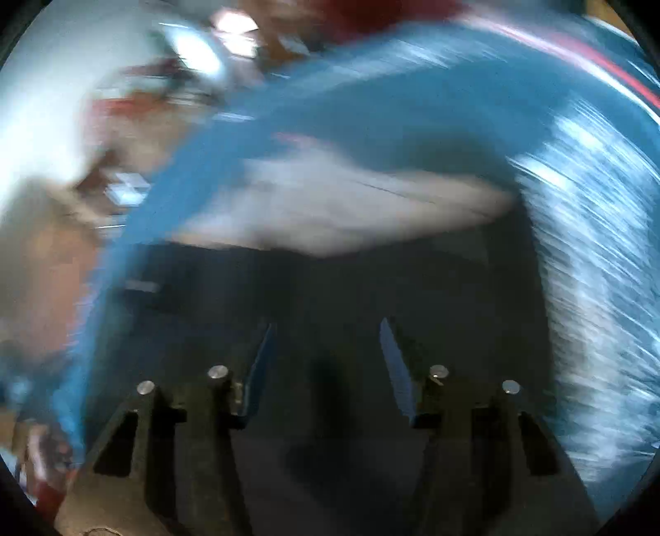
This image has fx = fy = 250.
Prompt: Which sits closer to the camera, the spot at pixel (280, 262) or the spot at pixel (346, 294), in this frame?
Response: spot at pixel (346, 294)

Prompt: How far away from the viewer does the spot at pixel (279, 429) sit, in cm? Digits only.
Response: 13.9

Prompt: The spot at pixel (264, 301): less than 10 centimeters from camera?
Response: no

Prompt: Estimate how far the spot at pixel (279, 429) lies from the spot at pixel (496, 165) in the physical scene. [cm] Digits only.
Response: 29.3

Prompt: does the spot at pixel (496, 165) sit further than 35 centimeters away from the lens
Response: no

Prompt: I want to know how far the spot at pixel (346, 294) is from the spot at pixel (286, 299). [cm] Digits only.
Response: 4.9

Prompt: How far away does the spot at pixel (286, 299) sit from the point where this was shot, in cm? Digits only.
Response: 19.3

